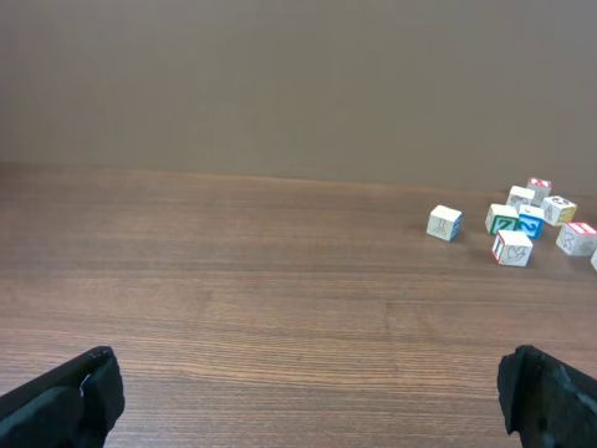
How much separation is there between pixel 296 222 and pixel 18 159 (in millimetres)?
470

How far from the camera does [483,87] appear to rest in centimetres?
55.3

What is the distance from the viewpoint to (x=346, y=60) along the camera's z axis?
54.8 centimetres

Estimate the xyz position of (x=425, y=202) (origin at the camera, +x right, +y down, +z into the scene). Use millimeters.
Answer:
(186, -32, 578)

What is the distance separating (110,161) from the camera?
2.109 ft

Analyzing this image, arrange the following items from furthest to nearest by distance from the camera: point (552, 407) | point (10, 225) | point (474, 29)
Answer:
point (474, 29) → point (10, 225) → point (552, 407)

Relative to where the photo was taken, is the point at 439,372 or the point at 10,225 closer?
the point at 439,372

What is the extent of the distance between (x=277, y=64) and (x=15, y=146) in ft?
1.404

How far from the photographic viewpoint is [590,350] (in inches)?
13.17

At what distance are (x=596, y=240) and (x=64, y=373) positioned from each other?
1.787 ft

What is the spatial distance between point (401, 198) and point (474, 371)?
12.49 inches

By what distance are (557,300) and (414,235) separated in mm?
168

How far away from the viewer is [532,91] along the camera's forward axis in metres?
0.550

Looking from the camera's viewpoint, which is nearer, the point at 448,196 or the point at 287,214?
the point at 287,214

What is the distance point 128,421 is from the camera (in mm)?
268

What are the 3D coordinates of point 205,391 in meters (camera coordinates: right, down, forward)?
(-0.066, 0.119, 0.290)

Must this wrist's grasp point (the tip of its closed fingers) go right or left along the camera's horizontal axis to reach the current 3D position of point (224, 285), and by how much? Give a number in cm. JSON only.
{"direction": "left", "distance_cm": 7.4}

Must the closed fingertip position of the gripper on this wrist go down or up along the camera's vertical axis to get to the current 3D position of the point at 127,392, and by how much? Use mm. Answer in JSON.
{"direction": "down", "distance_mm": 84}

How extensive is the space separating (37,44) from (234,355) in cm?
52.5

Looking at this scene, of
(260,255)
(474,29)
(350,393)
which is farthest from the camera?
(474,29)

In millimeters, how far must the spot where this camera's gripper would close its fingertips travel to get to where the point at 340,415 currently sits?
207

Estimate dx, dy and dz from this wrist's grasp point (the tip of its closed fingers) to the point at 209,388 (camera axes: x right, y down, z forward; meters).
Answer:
(-0.067, 0.084, 0.196)

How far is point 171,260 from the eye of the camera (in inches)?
16.87

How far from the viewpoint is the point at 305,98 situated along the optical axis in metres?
0.578

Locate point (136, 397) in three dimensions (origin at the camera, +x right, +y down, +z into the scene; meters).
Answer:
(-0.112, 0.120, 0.284)

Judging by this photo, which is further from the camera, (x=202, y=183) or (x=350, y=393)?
(x=202, y=183)

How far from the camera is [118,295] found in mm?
376
